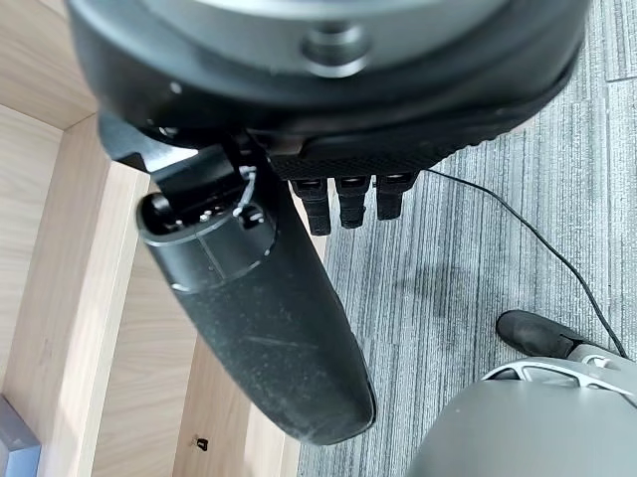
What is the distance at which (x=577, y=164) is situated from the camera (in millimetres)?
522

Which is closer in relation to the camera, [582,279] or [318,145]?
[318,145]

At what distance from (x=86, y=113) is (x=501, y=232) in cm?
73.2

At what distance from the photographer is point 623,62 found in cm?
51.0

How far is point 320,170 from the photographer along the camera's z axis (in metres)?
0.070

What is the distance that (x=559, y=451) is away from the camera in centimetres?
12.5

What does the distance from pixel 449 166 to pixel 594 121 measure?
0.237 metres

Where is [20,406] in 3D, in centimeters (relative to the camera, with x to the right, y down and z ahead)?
(-44.5, 23.9, 45.4)

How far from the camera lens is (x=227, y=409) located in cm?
70.3

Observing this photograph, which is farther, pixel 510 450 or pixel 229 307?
pixel 510 450

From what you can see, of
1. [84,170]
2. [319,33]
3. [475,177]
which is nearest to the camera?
[319,33]

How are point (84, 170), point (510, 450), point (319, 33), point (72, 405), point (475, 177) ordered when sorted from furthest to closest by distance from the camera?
point (475, 177)
point (84, 170)
point (72, 405)
point (510, 450)
point (319, 33)

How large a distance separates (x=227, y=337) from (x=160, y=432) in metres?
0.808

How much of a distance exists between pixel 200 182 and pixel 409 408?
2.162ft

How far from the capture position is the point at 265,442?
645mm

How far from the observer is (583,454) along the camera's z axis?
0.401ft

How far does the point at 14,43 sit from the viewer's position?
346mm

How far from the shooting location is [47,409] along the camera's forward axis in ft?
1.331

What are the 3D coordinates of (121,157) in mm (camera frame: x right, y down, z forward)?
(-38, -18, 61)

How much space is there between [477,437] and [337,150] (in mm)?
155

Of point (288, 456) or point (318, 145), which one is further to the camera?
point (288, 456)

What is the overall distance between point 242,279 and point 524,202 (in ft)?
2.087

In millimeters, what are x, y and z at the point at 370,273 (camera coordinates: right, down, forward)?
(125, 57, 688)
